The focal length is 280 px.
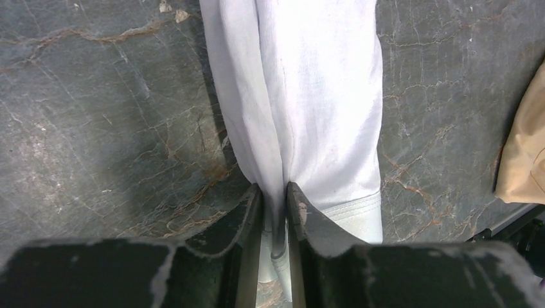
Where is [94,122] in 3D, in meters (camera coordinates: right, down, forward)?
(-0.074, -0.013, 0.111)

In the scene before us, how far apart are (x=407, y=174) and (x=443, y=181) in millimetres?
53

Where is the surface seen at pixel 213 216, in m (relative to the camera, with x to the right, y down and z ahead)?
(-0.032, 0.032, 0.142)

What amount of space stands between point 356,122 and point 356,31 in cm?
4.9

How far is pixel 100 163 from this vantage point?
0.11 m

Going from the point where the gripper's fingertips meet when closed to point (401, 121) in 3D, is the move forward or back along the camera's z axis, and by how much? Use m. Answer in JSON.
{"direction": "forward", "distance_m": 0.053}

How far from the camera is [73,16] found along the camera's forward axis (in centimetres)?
10.3

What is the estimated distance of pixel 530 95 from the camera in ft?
0.93

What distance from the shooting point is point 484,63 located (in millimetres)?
247

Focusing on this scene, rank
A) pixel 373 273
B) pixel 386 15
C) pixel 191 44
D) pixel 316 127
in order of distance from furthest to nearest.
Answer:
1. pixel 386 15
2. pixel 316 127
3. pixel 191 44
4. pixel 373 273

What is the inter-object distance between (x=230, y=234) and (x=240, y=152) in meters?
0.06

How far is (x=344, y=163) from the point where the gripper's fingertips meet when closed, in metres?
0.04

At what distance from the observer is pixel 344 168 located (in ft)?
0.52

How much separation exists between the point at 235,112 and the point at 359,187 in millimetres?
87

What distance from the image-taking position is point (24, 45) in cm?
9.8

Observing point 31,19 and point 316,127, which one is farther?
point 316,127

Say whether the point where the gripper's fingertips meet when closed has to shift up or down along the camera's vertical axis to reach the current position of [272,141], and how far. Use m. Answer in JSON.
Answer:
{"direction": "up", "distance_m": 0.025}

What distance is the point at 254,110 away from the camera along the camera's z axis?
0.12 metres

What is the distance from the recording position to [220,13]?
0.371 ft

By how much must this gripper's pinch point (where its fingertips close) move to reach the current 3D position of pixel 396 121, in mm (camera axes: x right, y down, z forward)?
(88, -43, 51)

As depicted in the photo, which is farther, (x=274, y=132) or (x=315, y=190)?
(x=315, y=190)

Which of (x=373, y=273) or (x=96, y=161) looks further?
(x=96, y=161)

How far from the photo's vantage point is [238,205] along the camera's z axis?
110 millimetres

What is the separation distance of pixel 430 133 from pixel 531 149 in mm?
137

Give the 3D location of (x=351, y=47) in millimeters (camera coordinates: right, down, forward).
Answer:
(40, -57, 146)

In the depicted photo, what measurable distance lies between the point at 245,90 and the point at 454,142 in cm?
20.9

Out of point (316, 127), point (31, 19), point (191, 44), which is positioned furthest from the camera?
point (316, 127)
